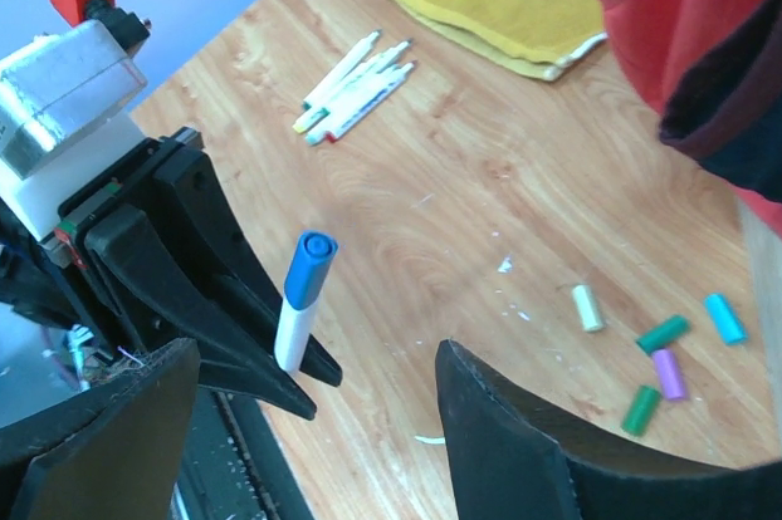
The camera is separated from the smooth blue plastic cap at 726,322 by 32.5 cm.
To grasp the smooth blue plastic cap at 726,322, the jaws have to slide right.
